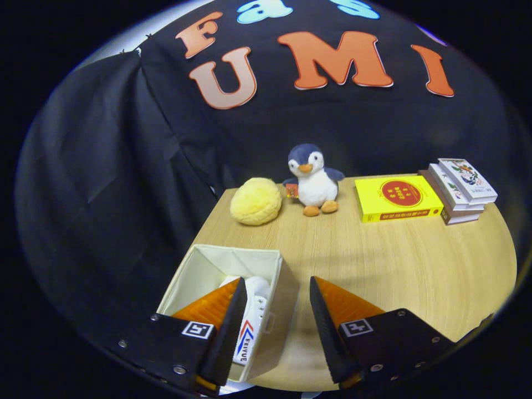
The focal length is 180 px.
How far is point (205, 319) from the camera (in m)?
0.08
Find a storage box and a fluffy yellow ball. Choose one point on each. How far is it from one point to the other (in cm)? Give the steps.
Storage box: at (204, 260), depth ≈ 34.2 cm
Fluffy yellow ball: at (255, 200), depth ≈ 51.3 cm
Difference in the image plane ≈ 17.4 cm
Depth difference = 51.3 - 34.2 = 17.1 cm
Distance = √(difference in the image plane² + depth difference²) = √(17.4² + 17.1²) = 24.4 cm
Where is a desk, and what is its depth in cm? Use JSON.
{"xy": [414, 266], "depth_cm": 31.0}
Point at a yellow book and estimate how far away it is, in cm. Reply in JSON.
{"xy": [397, 198], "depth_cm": 45.2}
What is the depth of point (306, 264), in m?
0.41
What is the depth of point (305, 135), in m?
0.67
